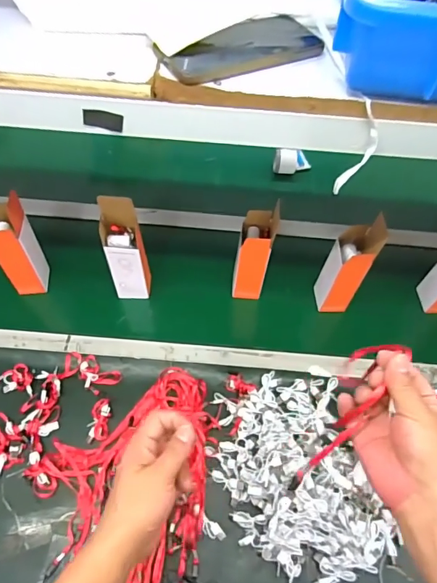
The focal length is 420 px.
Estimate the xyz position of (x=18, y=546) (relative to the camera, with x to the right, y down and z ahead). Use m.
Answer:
(-0.310, 0.396, 0.657)

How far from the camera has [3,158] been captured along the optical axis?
158.6 centimetres

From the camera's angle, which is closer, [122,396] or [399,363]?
[399,363]

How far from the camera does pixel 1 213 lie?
2.495 feet

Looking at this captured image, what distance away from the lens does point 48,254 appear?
3.000 ft

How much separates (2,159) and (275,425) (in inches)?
56.82

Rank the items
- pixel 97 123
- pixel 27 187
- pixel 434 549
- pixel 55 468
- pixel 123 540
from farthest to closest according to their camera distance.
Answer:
pixel 27 187, pixel 55 468, pixel 97 123, pixel 123 540, pixel 434 549

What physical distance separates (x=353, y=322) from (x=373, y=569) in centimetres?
46.8

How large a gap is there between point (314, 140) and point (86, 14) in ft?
0.87

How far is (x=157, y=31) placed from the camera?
16.22 inches

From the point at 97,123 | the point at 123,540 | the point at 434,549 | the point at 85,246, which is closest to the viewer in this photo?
the point at 434,549

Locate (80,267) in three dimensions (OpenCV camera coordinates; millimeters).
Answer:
(-317, -55, 973)

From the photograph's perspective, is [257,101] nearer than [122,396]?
Yes

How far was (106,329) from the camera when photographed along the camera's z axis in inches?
40.97

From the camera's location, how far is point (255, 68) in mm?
405

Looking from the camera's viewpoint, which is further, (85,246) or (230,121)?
(85,246)

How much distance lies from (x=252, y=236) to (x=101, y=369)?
38.1 cm

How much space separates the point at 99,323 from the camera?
1030 mm

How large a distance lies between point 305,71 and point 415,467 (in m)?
0.37

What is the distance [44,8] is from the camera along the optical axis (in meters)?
0.42

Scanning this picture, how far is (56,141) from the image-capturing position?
1.61 m

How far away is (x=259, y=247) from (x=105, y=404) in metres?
0.40

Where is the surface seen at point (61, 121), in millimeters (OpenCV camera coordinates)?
(-152, -164, 409)
